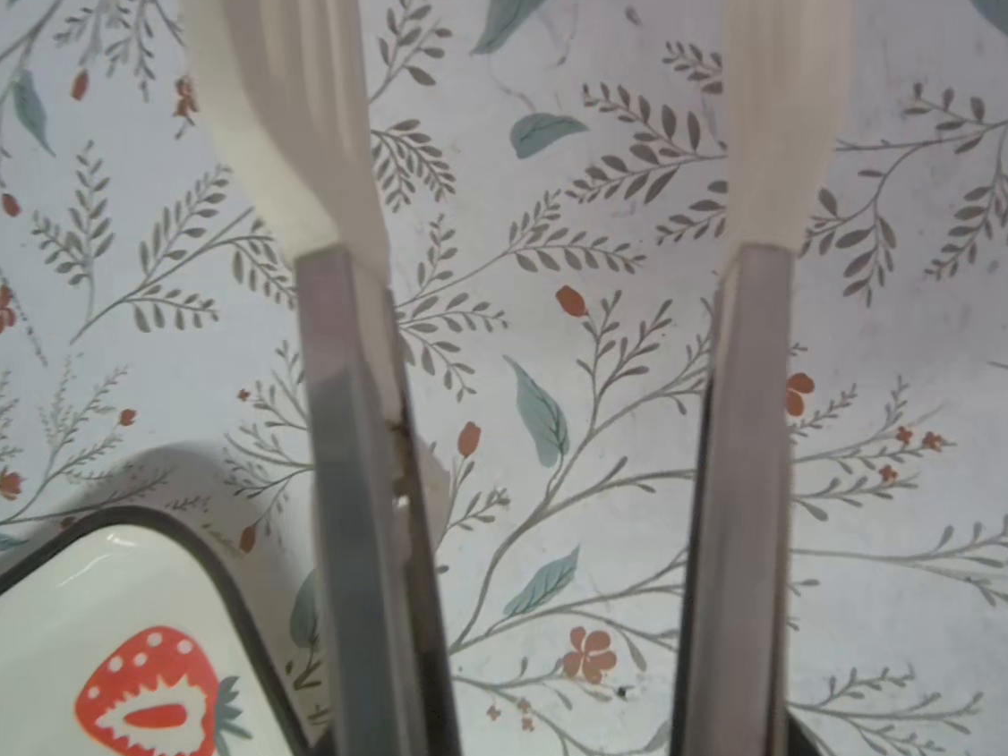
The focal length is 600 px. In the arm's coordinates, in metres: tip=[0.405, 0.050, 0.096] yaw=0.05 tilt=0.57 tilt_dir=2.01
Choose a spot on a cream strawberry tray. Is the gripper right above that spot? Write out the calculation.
Cream strawberry tray: at (72, 743)
Going straight down, the gripper lands at: (625, 543)
Gap right in the image ≈ -0.193 m
Gap up in the image ≈ -0.075 m
Image right, in the arm's axes = (cos(yaw), sin(yaw)) = (cos(0.05), sin(0.05)) = (0.999, 0.050)
Image up, in the arm's axes = (-sin(yaw), cos(yaw)) = (-0.050, 0.999)
Move = gap right × image right + gap up × image up = -0.193 × (0.999, 0.050) + (-0.075) × (-0.050, 0.999) = (-0.189, -0.085) m
Target = tip + move = (0.405, 0.050) + (-0.189, -0.085) = (0.216, -0.035) m
Distance to move = √((-0.189)² + (-0.085)²) = 0.207 m
Lined up (within 0.02 m)? 0.207 ≥ 0.02, so no
